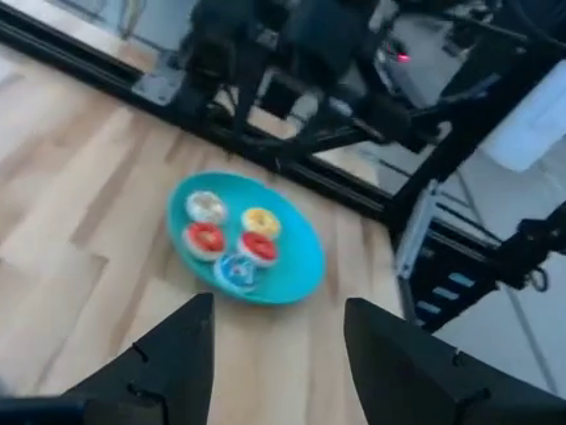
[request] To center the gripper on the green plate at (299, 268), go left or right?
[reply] right
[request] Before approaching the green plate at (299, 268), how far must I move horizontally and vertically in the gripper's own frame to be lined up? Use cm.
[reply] right 5.2 and down 15.3
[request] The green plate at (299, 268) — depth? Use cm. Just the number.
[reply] 52.3
